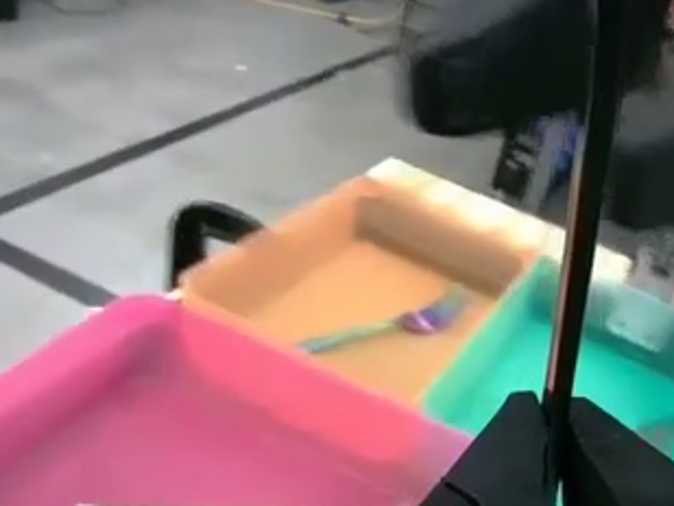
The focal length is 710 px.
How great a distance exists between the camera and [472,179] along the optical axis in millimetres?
2819

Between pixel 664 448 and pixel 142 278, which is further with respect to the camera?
pixel 142 278

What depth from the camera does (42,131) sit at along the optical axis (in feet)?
8.520

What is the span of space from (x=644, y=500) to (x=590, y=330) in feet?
1.939

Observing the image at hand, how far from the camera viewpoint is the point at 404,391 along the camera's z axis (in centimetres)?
53.5

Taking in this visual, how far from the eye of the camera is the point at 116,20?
11.712ft

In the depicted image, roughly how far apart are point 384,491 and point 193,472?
0.118 m

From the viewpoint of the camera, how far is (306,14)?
422.1 cm

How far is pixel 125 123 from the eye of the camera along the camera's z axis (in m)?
2.740

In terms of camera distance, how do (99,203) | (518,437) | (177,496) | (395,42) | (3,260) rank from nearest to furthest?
1. (518,437)
2. (177,496)
3. (3,260)
4. (99,203)
5. (395,42)

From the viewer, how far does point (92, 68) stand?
309.0 centimetres

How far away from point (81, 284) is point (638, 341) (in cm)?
162.6

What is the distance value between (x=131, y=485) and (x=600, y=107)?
41.7 cm

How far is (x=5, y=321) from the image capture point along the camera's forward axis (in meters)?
1.798

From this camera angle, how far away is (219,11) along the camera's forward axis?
394.1 cm

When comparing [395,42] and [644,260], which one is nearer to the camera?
[644,260]

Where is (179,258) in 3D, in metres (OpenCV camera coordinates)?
(-0.133, 0.006, 0.666)

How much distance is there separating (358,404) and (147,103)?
2.648 meters

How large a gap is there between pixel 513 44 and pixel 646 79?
4.9 cm

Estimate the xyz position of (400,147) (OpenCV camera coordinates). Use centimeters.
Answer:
(27.1, -43.4, 296.2)

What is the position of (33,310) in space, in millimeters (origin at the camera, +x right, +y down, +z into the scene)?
(-696, 142, 1838)

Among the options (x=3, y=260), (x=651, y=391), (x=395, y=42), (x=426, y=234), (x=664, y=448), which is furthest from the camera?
(x=395, y=42)

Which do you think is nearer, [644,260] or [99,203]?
[644,260]
